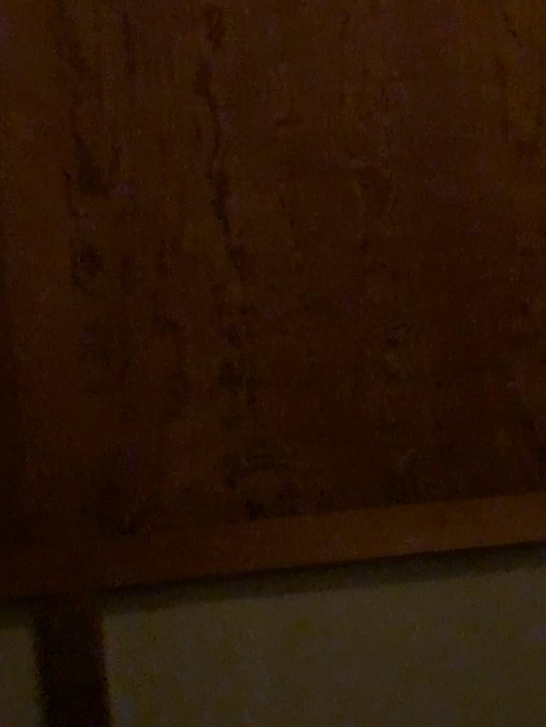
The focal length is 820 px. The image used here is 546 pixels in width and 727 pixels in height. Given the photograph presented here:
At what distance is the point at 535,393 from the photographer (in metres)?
1.66

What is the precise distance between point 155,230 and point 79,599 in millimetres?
717

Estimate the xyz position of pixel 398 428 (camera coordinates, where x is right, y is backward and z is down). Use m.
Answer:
(0.25, -1.63, 0.13)

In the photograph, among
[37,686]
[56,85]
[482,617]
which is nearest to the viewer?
[56,85]

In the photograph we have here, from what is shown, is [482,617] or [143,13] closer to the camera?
[143,13]

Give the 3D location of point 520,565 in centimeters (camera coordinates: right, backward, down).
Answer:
(51, -171, 41)

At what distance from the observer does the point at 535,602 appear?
1.72m

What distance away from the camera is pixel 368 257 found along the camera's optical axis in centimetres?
159

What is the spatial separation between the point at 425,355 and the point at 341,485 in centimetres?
30

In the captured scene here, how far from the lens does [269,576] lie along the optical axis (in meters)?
1.64

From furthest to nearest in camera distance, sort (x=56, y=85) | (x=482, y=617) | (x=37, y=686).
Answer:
1. (x=482, y=617)
2. (x=37, y=686)
3. (x=56, y=85)

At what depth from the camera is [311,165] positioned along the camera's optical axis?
157 cm

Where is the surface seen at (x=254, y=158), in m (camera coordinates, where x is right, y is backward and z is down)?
(-0.04, -1.55, -0.39)

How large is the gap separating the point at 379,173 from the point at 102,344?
2.07ft

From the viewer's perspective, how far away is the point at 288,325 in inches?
62.4

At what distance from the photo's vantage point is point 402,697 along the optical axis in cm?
170

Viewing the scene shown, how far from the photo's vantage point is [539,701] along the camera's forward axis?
173 centimetres

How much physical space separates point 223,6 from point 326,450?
2.89 feet

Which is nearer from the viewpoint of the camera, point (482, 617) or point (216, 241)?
point (216, 241)

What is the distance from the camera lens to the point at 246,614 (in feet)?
5.40

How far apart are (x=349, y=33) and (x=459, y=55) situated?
224 mm

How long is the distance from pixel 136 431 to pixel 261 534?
317 millimetres
